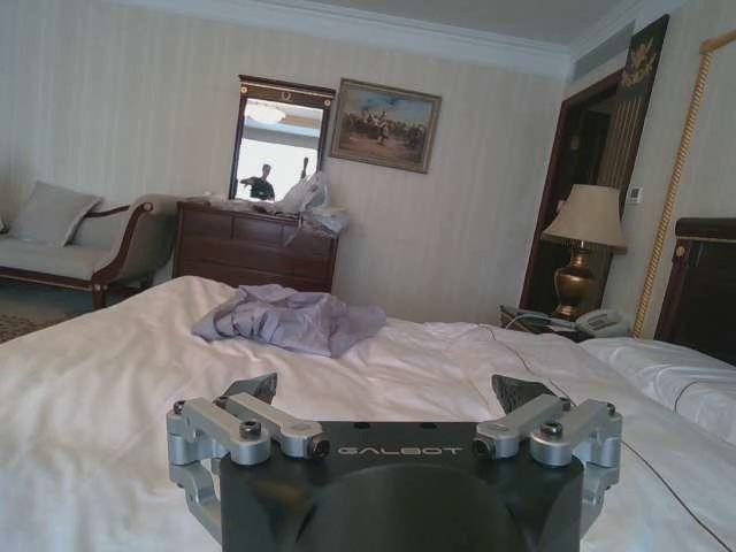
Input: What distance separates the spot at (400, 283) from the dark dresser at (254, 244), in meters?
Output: 1.24
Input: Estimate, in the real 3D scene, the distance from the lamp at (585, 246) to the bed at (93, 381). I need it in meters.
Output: 2.33
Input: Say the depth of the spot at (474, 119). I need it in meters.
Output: 3.55
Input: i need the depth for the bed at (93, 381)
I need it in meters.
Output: 0.81
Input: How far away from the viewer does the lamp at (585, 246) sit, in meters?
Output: 2.39
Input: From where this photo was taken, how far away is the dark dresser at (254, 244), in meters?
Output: 3.21
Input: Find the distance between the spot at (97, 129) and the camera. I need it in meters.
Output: 3.54
